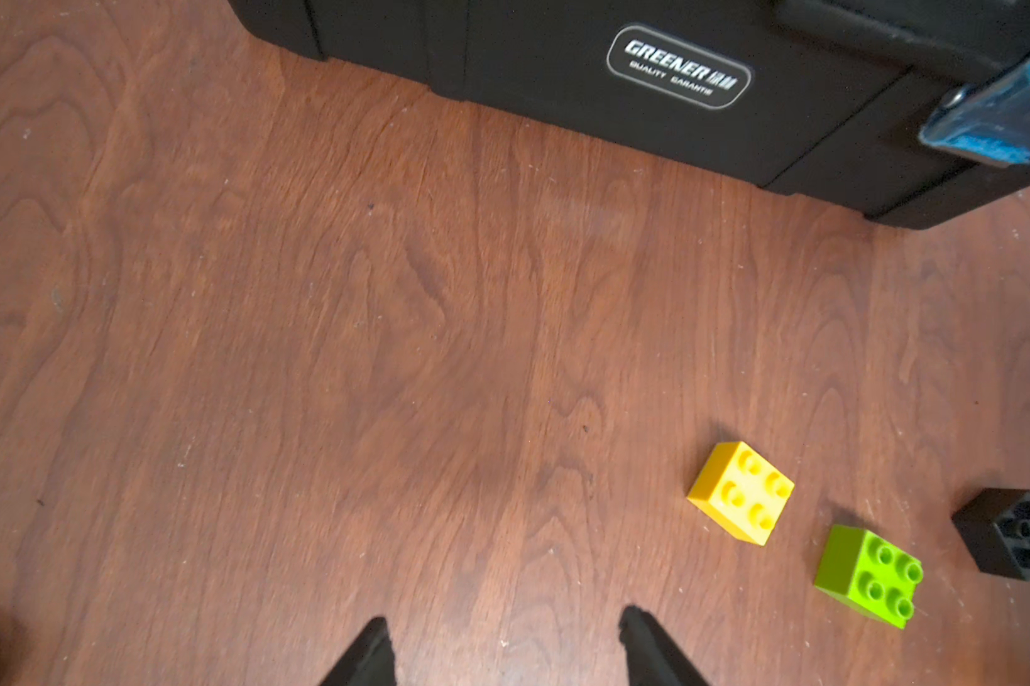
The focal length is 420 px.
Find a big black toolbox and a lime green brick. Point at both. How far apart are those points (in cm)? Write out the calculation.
Big black toolbox: pixel (789, 95), depth ≈ 17.0 cm
Lime green brick: pixel (869, 574), depth ≈ 19.6 cm
Offset across the image ≈ 20.0 cm
Depth offset = 19.6 - 17.0 = 2.6 cm
Distance = √(offset across the image² + depth offset²) = √(20.0² + 2.6²) = 20.2 cm
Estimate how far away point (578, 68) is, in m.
0.178
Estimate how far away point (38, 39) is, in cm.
19.1
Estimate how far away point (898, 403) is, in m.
0.233
